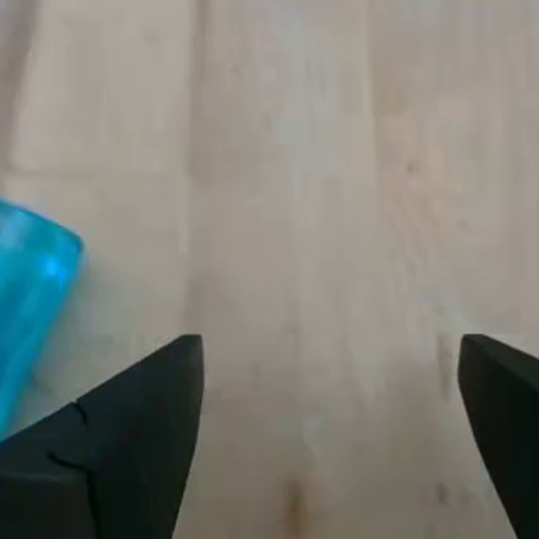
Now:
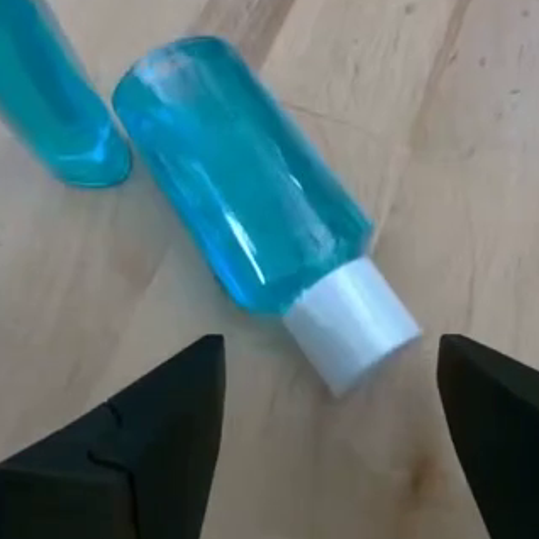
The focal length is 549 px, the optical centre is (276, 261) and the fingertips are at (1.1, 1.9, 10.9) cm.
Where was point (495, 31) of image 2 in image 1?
[240, 38]
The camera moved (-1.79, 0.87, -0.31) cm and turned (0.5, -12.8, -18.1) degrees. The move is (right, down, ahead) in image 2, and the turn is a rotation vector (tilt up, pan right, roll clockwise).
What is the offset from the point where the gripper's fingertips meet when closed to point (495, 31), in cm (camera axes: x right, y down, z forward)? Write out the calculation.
Same point in image 1: (240, 38)
Lens distortion: small
Corrected for the turn = (240, 38) rotated by (-0.5, 12.8, 18.1) degrees = (434, 57)
Disparity in x = 434 - 495 = -61 px
Pixels from centre = 434 - 276 = 158 px
Depth = (focal length × move right - pixels from centre × move ahead) / disparity = (549 × (-1.79) - 158 × (-0.31)) / (-61) = (-982.71 - (-48.98)) / (-61) = -933.73 / (-61) = 15.3 cm
Right of the camera = (x - centre x) × depth / focal length = (495 - 276) × 15.3 / 549 = 6.1 cm
Down from the camera = (y - centre y) × depth / focal length = (31 - 261) × 15.3 / 549 = -6.4 cm
Offset = (right, down, depth) - fingertips = (6.1, -6.4, 15.3) - (1.1, 1.9, 10.9) = (5.0, -8.3, 4.4) cm
Between the fingers? no
